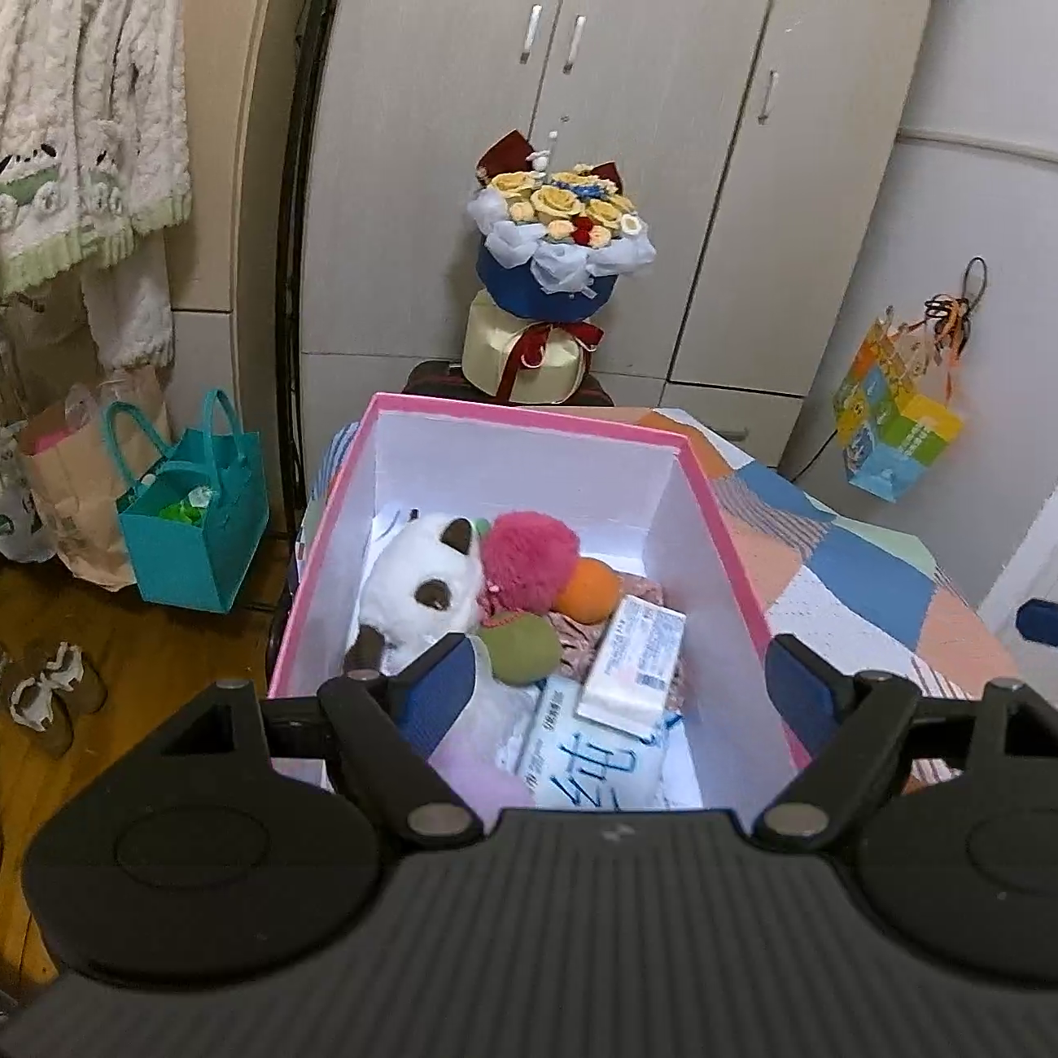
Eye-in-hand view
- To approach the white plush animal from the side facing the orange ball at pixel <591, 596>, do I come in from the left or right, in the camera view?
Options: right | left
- right
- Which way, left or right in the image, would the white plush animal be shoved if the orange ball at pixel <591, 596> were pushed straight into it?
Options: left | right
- left
